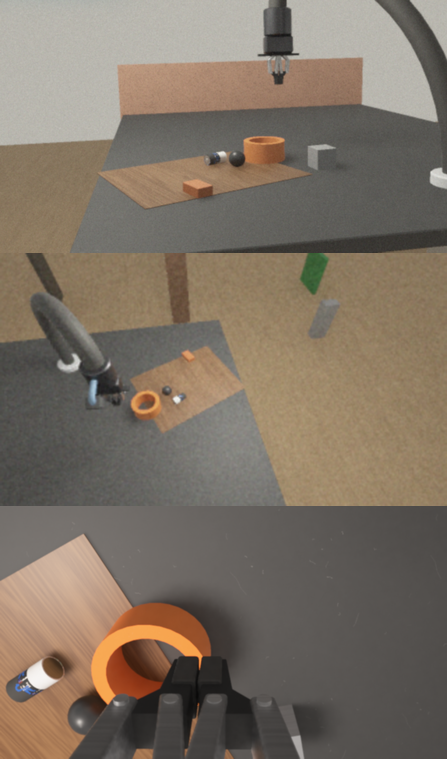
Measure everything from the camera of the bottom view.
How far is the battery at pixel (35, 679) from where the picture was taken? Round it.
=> 0.32 meters
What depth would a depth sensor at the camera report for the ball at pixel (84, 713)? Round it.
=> 0.33 meters
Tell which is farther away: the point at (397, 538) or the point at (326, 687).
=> the point at (326, 687)
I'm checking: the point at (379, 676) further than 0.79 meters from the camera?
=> no
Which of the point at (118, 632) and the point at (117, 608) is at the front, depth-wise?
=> the point at (118, 632)
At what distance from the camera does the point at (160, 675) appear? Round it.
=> 0.35 meters
